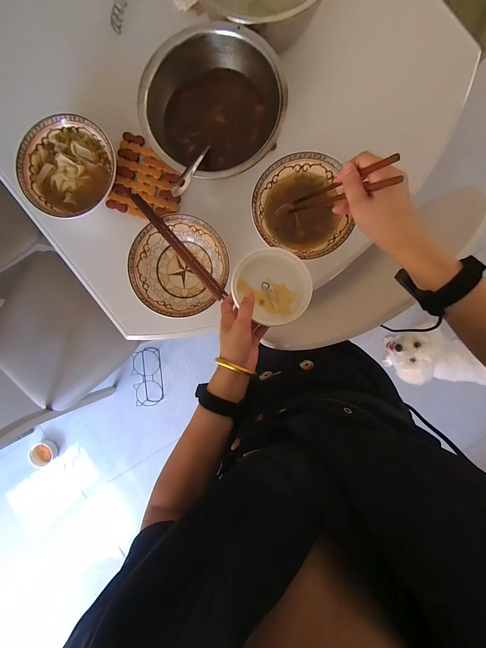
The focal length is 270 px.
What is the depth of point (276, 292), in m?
0.391
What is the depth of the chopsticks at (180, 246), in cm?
47.4
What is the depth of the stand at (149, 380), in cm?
129.4
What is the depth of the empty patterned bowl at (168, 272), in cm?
50.5
